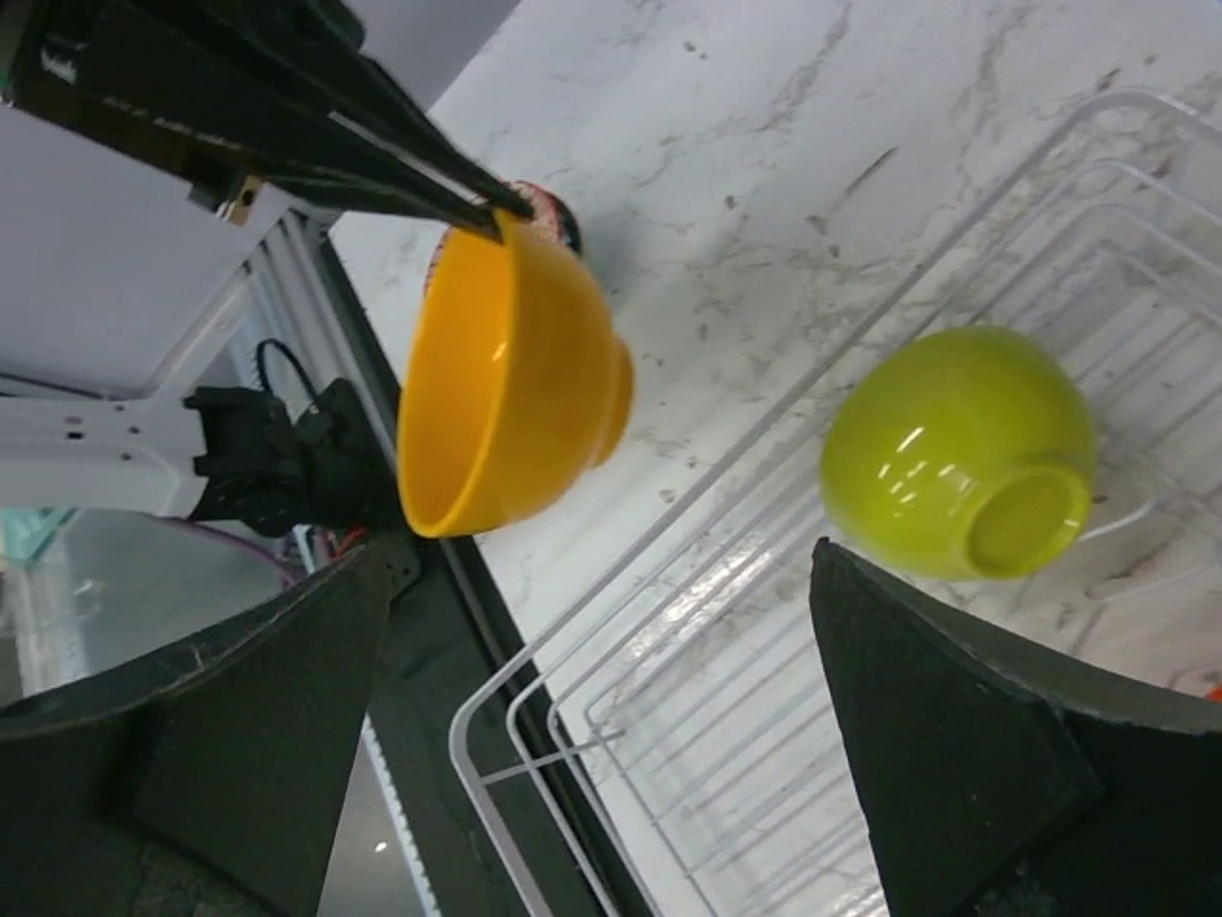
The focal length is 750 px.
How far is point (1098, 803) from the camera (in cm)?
6.3
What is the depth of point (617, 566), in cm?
37.3
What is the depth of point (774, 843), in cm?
39.3
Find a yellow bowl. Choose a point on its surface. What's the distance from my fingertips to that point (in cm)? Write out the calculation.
Where the fingertips would meet: at (597, 564), depth ≈ 14.9 cm
Yellow bowl: at (516, 402), depth ≈ 21.1 cm
Ahead = object depth - fingertip depth = 21.1 - 14.9 = 6.2 cm
Right of the fingertips ≈ -2.4 cm
Down from the fingertips ≈ -3.7 cm
Total distance = √(ahead² + right² + down²) = √(6.2² + (-2.4)² + (-3.7)²) = 7.6 cm
